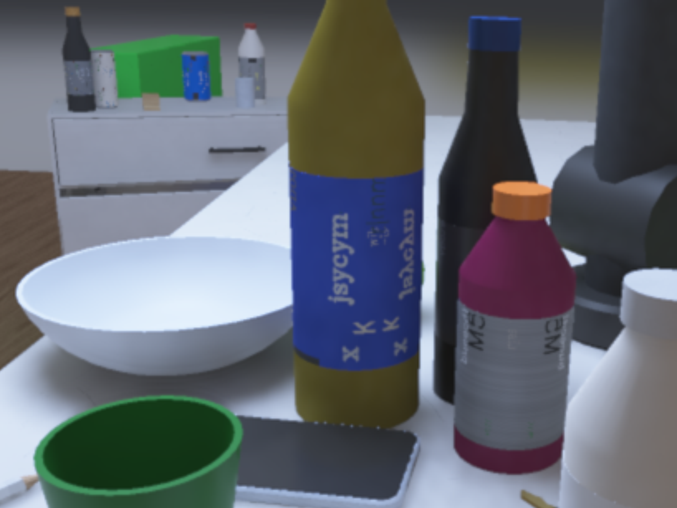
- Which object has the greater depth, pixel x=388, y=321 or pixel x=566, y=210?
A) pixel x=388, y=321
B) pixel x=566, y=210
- B) pixel x=566, y=210
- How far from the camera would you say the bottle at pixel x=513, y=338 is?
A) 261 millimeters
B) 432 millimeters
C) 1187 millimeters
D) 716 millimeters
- B) 432 millimeters
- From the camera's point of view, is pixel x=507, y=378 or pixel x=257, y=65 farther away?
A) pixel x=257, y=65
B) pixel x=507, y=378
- A) pixel x=257, y=65
